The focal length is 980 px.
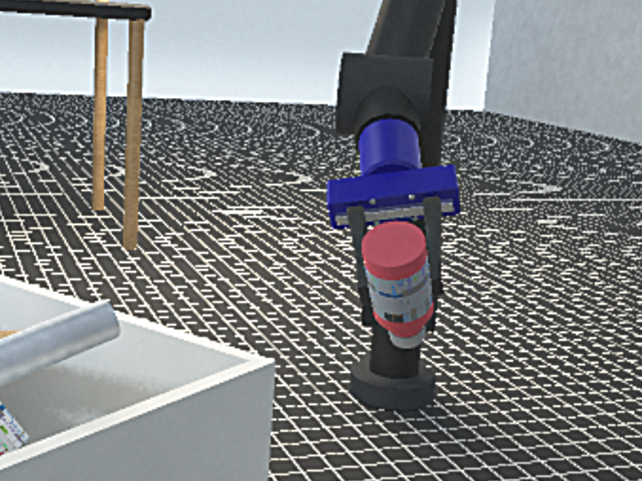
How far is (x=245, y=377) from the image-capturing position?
25.86 inches

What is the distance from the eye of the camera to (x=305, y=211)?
2399 millimetres

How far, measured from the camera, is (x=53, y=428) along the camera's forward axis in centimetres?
81.2

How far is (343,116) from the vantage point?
95.5 centimetres

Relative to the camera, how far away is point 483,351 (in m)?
1.44
